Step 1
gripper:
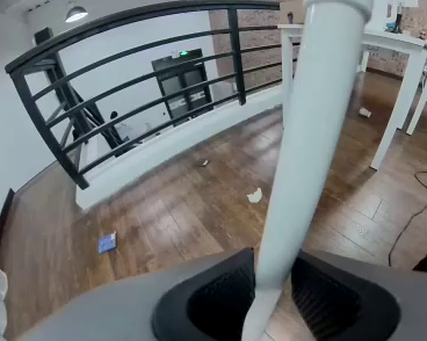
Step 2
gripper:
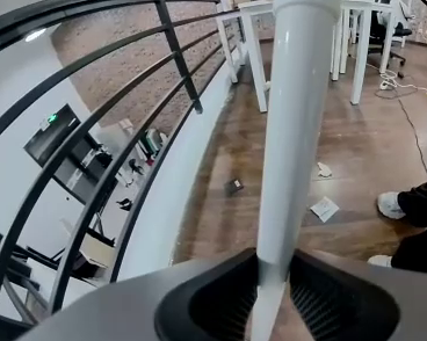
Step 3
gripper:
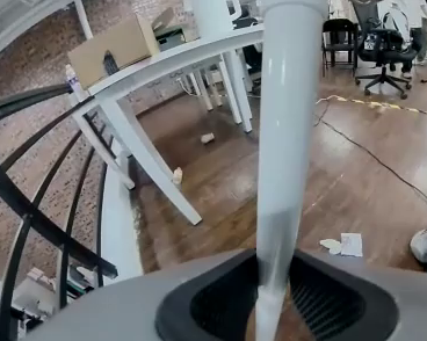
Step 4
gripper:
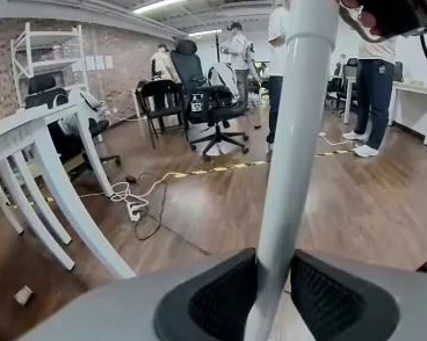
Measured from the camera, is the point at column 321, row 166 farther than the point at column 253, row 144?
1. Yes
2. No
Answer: 2
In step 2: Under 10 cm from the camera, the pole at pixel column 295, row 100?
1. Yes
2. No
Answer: 1
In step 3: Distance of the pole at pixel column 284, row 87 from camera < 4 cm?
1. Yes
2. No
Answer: 2
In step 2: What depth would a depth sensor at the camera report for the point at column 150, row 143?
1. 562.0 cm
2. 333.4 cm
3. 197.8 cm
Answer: 1
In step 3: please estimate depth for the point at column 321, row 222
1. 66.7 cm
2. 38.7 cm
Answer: 1
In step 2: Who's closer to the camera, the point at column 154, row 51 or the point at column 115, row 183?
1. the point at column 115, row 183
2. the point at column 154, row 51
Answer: 2
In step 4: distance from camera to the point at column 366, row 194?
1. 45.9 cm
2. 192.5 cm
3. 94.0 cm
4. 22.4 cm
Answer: 3
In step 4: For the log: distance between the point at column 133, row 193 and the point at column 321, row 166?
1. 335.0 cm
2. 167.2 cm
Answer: 2
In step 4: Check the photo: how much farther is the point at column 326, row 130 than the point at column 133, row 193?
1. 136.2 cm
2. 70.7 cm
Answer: 2
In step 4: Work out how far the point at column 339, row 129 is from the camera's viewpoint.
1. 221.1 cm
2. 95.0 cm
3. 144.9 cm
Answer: 1
